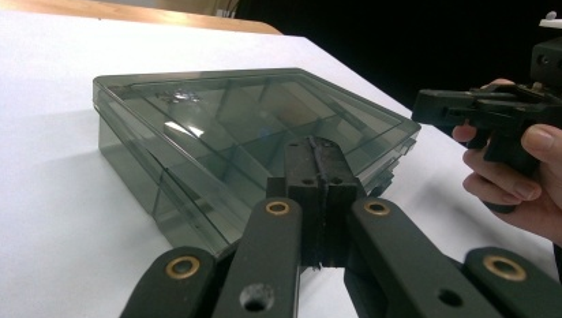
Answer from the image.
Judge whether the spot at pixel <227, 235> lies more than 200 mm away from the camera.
no

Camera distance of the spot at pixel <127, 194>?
165 mm

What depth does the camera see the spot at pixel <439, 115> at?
223 mm

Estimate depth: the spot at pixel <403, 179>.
317 mm

